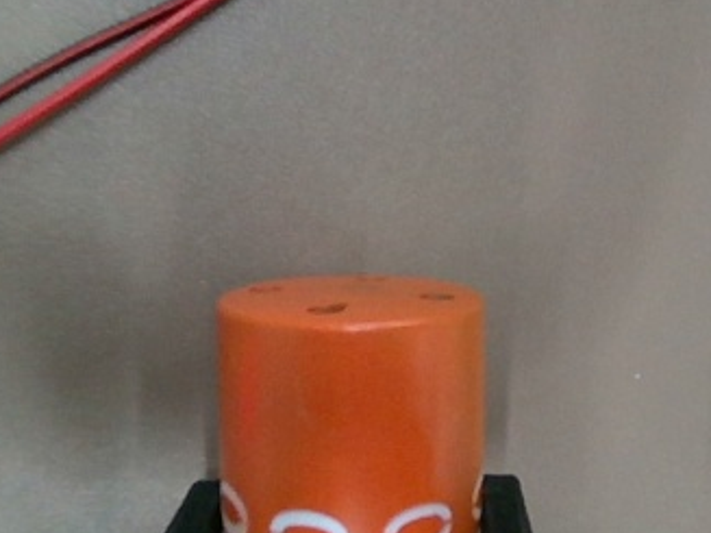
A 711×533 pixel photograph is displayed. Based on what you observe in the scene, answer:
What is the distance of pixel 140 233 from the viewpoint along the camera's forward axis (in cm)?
16.1

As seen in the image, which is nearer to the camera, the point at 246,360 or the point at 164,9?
the point at 246,360

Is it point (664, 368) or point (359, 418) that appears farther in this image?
point (664, 368)

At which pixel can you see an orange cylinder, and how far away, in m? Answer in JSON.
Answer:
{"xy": [348, 436], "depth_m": 0.127}

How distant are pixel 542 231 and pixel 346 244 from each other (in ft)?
0.13

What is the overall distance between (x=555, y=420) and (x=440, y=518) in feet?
0.18

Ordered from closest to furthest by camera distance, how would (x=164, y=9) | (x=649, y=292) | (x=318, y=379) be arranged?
(x=318, y=379)
(x=164, y=9)
(x=649, y=292)

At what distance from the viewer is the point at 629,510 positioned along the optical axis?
0.18 m

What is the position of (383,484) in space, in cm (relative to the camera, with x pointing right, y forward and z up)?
(0.4, 12.8, -3.2)

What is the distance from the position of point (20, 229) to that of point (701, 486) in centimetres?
15.2

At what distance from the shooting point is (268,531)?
5.22 inches

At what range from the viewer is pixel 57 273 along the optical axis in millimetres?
159

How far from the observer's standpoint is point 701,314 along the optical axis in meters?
0.18

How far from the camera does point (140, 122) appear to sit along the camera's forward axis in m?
0.16

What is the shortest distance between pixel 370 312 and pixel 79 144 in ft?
0.21

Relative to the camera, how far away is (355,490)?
0.13 metres

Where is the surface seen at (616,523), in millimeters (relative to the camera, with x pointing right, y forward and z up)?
(57, 185, -56)

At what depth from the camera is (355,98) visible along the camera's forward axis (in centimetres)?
16.3
